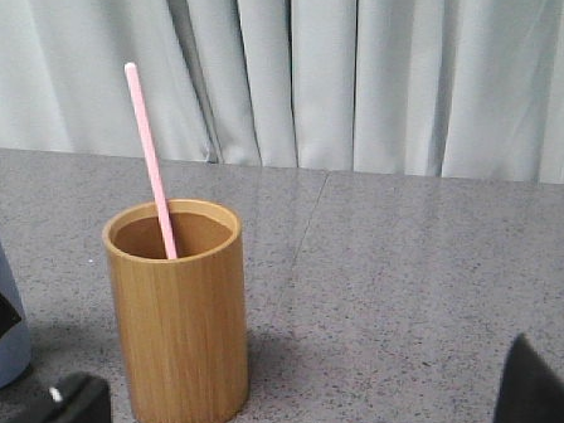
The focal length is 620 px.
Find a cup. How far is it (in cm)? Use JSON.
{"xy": [179, 307], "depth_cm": 34.9}
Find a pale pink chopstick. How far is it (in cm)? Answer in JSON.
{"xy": [164, 229], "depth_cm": 38.5}
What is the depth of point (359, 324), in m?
0.500
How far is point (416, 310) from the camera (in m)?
0.517
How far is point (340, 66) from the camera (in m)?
0.717
